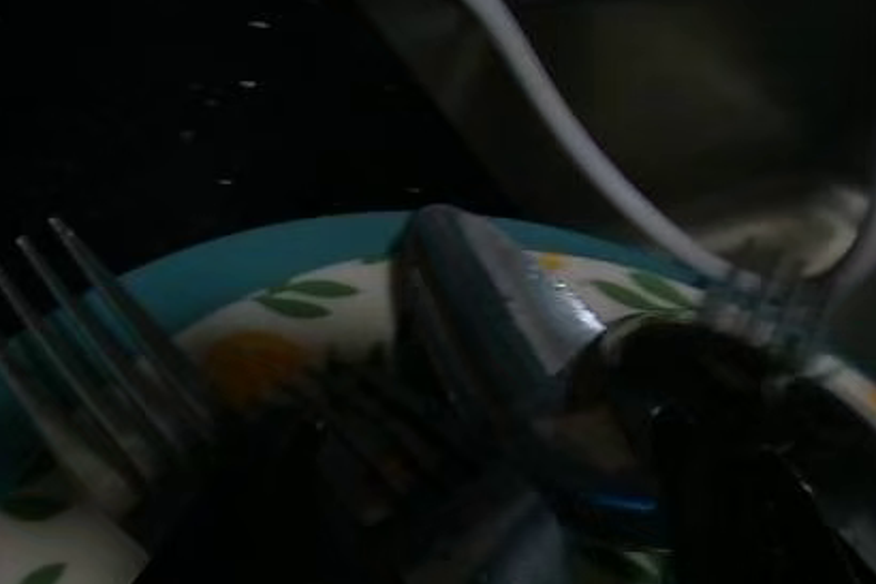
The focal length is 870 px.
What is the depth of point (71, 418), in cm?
10.9
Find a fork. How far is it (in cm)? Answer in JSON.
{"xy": [116, 405], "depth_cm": 11.2}
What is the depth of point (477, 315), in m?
0.133
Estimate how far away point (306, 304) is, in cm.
13.6
